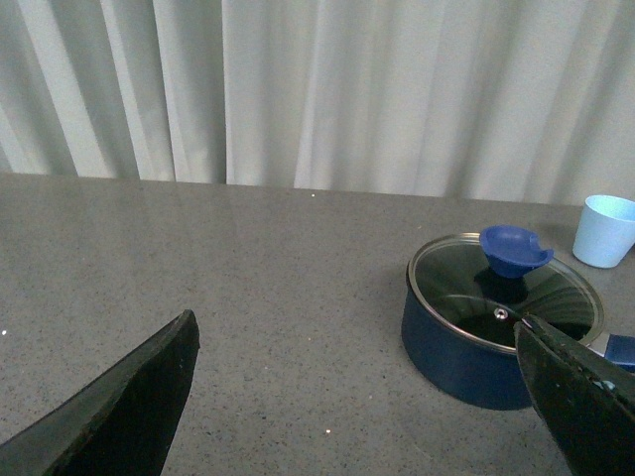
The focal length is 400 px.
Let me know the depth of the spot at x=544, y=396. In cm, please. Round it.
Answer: 9 centimeters.
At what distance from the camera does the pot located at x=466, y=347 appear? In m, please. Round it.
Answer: 0.32 meters.
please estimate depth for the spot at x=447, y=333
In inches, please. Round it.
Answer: 13 inches.
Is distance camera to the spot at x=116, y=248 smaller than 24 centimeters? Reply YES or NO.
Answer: NO.
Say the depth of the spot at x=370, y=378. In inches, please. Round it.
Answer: 15 inches.
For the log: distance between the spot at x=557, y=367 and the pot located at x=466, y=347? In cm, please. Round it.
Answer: 25 centimeters.
